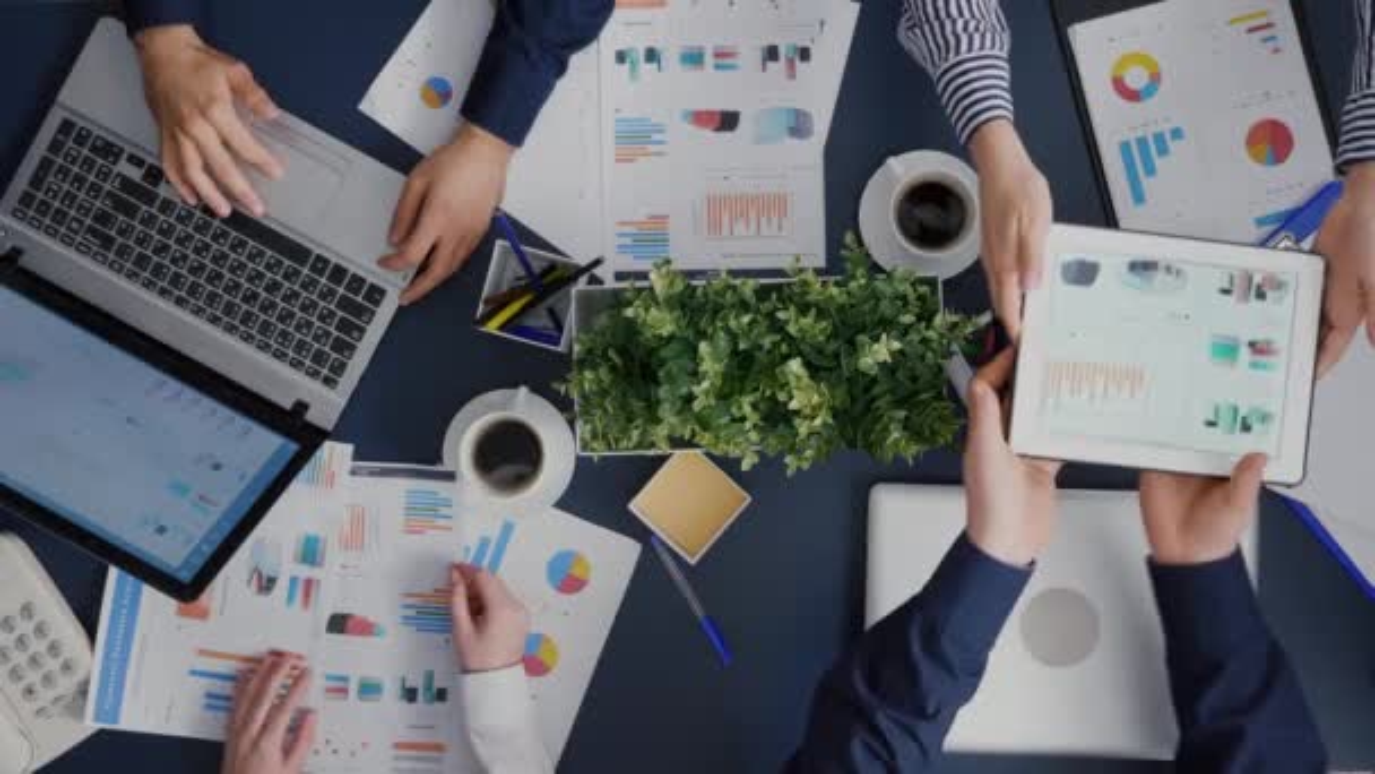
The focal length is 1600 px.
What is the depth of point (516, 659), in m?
1.479
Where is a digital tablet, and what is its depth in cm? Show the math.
Pixel: (1168, 354)
Edges: (1018, 354), (1315, 356)
Apparent size = √((1315 - 1018)² + (356 - 354)²) = 297 px
True size ≈ 24.3 cm
Distance from the camera = focal length · true size / apparent size = 1600 · 24.3 / 297 = 130.9 cm
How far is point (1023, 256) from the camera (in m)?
1.328
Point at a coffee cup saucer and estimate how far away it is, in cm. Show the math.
Pixel: (548, 444)
Edges: (460, 410), (564, 492)
Apparent size = √((564 - 460)² + (492 - 410)²) = 132 px
True size ≈ 12.3 cm
Distance from the camera = focal length · true size / apparent size = 1600 · 12.3 / 132 = 149.1 cm
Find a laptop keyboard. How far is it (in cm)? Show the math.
Pixel: (197, 254)
Edges: (35, 168), (360, 340)
Apparent size = √((360 - 35)² + (340 - 168)²) = 368 px
True size ≈ 34.5 cm
Distance from the camera = focal length · true size / apparent size = 1600 · 34.5 / 368 = 150.0 cm
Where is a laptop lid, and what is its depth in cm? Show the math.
Pixel: (1050, 630)
Edges: (874, 489), (1177, 729)
Apparent size = √((1177 - 874)² + (729 - 489)²) = 387 px
True size ≈ 35.5 cm
Distance from the camera = focal length · true size / apparent size = 1600 · 35.5 / 387 = 146.8 cm
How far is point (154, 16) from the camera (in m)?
1.469
